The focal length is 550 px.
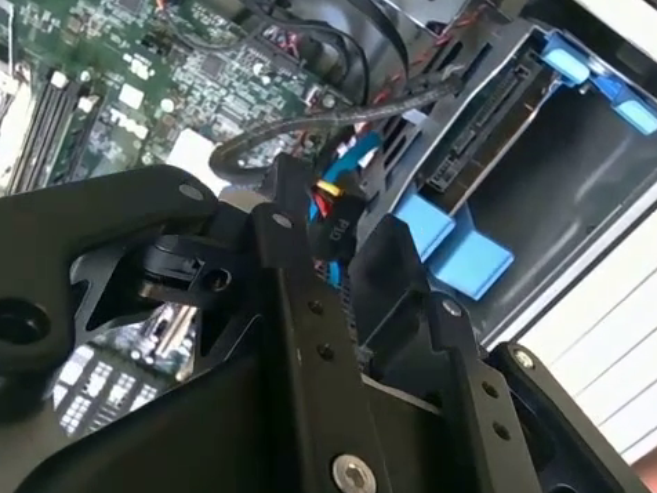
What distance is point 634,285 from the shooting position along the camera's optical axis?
0.40 m

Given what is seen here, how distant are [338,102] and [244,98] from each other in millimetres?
59

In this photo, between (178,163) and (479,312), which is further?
(178,163)

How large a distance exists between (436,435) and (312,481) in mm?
36

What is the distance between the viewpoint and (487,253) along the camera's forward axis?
8.78 inches

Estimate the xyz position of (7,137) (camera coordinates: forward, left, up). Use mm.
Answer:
(363, 218, 74)

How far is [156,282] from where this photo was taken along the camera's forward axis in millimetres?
107

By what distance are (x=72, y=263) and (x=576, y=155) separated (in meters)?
0.23

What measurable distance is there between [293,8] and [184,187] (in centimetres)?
24.3

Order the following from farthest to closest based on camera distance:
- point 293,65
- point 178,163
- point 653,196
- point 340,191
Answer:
point 178,163
point 293,65
point 653,196
point 340,191

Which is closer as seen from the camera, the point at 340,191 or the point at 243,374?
the point at 243,374

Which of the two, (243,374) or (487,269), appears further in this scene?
(487,269)

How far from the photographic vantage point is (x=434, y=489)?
81mm

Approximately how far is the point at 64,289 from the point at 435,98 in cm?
17.6

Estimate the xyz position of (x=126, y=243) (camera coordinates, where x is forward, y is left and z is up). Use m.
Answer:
(0.095, 0.035, 0.001)

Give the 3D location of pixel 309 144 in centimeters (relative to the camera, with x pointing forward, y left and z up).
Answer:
(33.8, 1.2, 6.3)

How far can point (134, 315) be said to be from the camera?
110 mm

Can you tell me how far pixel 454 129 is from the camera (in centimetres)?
21.0

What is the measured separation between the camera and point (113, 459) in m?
0.06

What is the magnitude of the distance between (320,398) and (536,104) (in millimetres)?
161

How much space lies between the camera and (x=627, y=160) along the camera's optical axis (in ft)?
0.71

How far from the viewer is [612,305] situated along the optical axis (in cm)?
40.8

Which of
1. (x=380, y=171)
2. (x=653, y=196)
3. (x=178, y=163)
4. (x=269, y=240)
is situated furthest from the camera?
(x=178, y=163)
